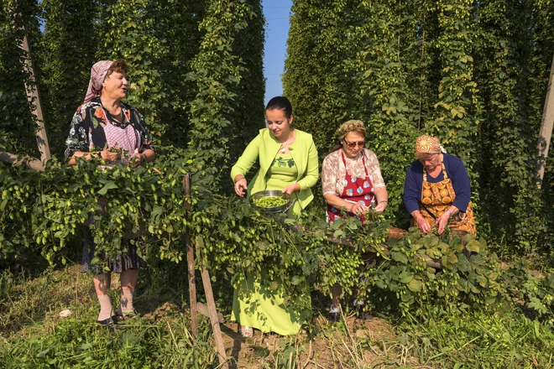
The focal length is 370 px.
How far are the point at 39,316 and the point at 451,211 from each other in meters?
4.02

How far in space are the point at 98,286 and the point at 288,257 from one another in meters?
1.49

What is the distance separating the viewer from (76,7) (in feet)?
27.8

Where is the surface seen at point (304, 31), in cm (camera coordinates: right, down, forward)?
(103, -577, 1409)

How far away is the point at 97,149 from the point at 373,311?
3.02m

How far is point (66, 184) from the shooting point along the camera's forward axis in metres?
2.26

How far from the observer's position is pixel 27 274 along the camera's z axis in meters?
4.78

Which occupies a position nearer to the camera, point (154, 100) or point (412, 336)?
point (412, 336)

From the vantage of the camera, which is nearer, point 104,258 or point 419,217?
point 104,258

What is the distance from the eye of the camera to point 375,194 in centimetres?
342

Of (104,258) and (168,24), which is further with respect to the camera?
(168,24)

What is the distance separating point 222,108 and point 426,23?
401cm

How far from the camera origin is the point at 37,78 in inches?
244

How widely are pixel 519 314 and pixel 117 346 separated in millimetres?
3368

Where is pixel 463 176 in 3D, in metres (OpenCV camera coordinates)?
(1.70, -0.07, 3.41)

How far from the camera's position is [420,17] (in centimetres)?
661

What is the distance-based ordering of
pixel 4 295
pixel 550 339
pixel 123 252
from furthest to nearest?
pixel 4 295
pixel 550 339
pixel 123 252

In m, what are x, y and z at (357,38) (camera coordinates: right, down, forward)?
(1.40, -2.54, 6.52)

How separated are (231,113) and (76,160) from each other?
536 centimetres

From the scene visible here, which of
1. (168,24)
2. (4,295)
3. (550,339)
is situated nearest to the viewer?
(550,339)

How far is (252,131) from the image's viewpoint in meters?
11.5

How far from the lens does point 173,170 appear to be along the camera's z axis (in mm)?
2396

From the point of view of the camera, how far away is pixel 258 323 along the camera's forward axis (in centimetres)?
321
